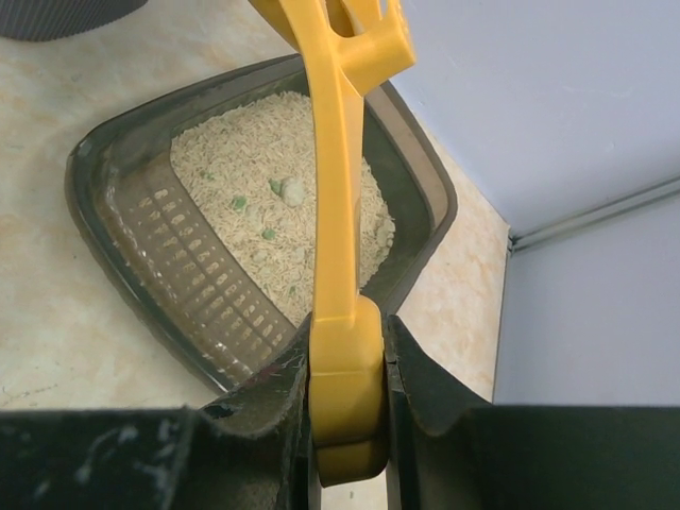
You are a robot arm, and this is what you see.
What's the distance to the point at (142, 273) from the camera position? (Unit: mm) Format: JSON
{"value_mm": 293}
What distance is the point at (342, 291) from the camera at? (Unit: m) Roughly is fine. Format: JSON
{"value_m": 0.10}
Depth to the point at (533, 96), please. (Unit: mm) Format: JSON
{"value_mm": 698}
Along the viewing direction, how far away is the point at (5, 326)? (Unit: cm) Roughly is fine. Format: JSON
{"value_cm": 30}
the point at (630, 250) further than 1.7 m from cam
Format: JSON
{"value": false}
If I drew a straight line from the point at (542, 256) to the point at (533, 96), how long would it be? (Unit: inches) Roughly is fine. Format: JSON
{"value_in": 12}
